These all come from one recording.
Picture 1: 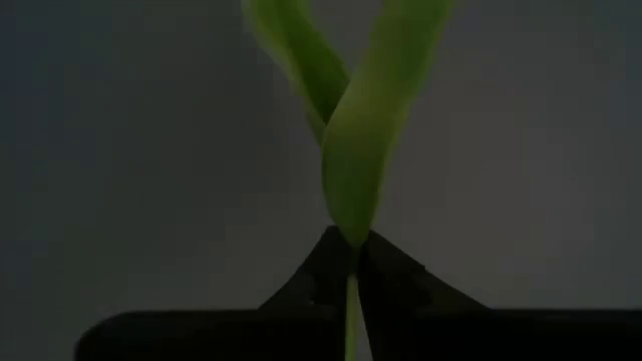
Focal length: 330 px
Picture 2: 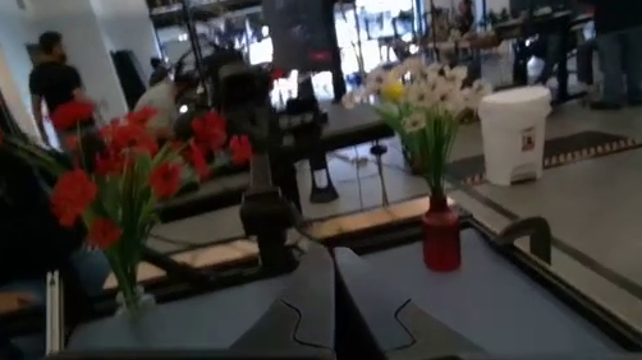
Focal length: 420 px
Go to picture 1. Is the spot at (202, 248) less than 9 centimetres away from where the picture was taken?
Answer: No.
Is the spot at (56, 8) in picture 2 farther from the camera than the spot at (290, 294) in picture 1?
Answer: Yes.
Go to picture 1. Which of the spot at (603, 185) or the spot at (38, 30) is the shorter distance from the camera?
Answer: The spot at (38, 30).
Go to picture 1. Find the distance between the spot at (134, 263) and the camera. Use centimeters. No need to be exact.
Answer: Approximately 13 centimetres.
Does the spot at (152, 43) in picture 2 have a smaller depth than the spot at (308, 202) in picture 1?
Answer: No.
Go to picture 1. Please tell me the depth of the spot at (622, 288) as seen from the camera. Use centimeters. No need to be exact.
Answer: Approximately 25 centimetres.
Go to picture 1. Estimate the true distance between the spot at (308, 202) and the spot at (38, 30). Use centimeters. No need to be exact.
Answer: Approximately 11 centimetres.
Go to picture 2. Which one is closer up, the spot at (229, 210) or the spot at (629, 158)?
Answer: The spot at (229, 210).
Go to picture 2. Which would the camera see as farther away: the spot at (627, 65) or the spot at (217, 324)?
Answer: The spot at (627, 65).
